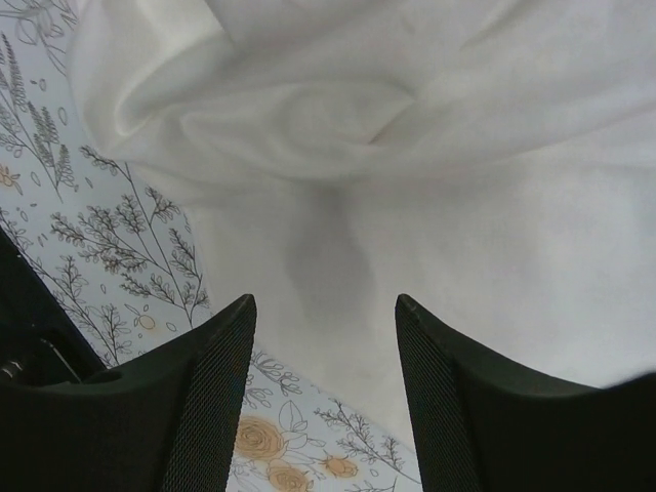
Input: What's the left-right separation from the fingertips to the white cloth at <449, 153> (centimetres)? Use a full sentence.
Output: Compared with the fingertips, the white cloth at <449, 153> sits off to the side by 4.7 cm right.
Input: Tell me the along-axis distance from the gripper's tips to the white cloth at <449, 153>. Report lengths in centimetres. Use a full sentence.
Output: Ignoring sideways offset, the white cloth at <449, 153> is ahead of the fingertips along the approach axis by 4.4 cm.
